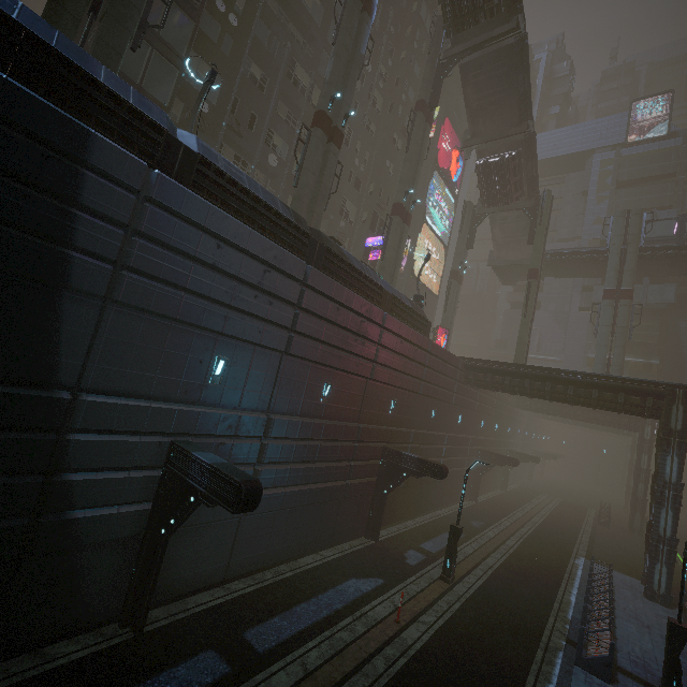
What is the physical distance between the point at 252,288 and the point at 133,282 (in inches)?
149

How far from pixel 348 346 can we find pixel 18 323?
36.6ft

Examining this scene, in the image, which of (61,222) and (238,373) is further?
(238,373)

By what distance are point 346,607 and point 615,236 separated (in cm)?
3855

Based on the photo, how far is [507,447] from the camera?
140 ft

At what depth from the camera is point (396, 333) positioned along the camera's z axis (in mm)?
19156

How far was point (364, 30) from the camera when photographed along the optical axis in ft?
69.2

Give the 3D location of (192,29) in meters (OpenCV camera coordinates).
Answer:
(-8.14, -16.95, 18.55)

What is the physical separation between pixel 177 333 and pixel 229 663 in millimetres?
8814

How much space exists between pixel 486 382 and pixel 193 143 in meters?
24.4

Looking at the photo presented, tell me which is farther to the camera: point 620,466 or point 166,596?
point 620,466

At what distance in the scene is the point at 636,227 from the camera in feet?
105

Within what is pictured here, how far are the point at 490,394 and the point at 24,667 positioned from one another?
34615mm

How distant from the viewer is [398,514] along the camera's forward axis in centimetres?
2198

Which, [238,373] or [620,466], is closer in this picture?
[238,373]

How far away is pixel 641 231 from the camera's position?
33.7m

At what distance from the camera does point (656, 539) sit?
19422 millimetres

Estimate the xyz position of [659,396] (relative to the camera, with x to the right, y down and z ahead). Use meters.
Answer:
(18.94, 3.18, 20.58)

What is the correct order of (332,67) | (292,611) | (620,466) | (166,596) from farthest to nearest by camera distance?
(620,466)
(332,67)
(292,611)
(166,596)

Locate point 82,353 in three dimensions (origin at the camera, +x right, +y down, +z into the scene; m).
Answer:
(-6.28, 0.24, 8.25)

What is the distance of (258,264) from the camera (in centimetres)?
1162

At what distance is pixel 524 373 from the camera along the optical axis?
82.1 feet

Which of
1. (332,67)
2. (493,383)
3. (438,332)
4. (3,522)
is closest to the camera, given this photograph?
(3,522)
